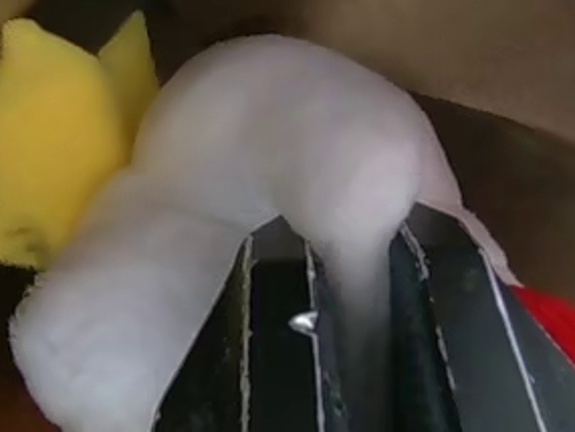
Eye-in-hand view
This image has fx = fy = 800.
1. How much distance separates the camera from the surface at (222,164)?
Close to 0.099 m.
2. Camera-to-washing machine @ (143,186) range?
I can't find the washing machine in this picture.
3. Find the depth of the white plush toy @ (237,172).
I'd say 0.097 m.
